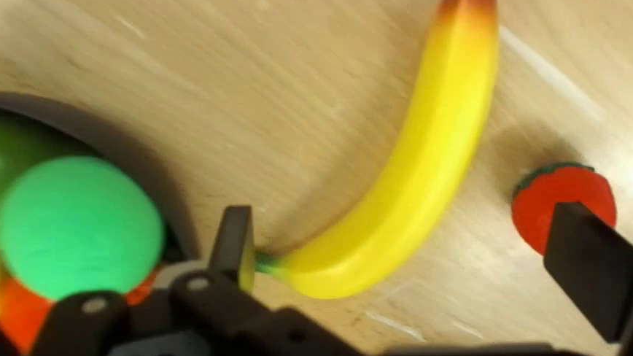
The distance separating the surface at (x=95, y=76) and the surface at (x=355, y=54) is roughly 13 centimeters.
The camera is separated from the surface at (x=127, y=73) by 26 centimeters.
The picture puts the surface at (x=451, y=78) at a depth of 22 centimeters.
Looking at the surface at (x=318, y=318) and the surface at (x=210, y=67), the one further back is the surface at (x=318, y=318).
The surface at (x=355, y=54) lies at roughly 25 centimeters from the camera.
Taking depth into account, the surface at (x=127, y=73) and the surface at (x=318, y=318) are 17 centimeters apart.
From the viewpoint of this photo, the surface at (x=27, y=314) is 24 centimeters away.
